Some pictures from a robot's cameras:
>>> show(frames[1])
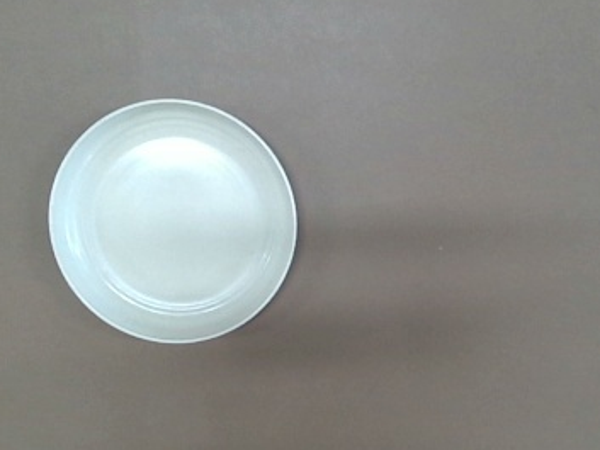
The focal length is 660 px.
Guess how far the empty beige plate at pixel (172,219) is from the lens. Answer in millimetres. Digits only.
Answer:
546
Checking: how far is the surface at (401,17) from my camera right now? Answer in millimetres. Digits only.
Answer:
523
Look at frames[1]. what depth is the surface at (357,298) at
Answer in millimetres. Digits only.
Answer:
559
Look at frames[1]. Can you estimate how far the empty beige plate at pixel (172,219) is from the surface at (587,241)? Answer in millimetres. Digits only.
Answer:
348
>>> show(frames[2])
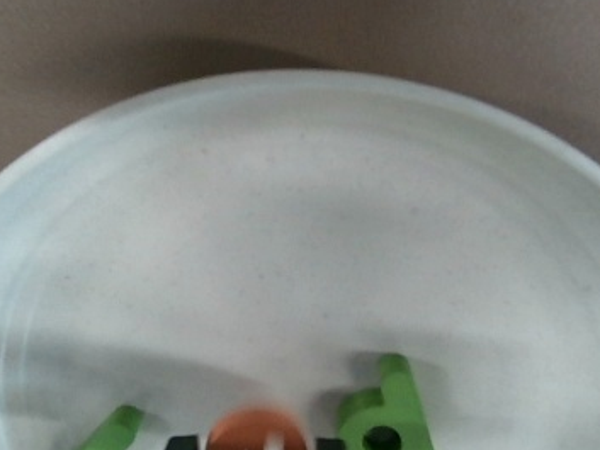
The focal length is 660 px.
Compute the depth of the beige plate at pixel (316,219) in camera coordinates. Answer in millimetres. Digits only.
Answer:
153
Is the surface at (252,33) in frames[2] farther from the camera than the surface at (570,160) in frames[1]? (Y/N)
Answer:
N
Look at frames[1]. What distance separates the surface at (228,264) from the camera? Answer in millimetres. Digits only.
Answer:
551
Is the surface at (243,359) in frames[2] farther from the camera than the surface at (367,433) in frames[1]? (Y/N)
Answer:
N
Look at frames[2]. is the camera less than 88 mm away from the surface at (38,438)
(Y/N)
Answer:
N
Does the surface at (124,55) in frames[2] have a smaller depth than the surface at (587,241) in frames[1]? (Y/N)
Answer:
Y
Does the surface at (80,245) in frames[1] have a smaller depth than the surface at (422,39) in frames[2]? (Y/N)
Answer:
N
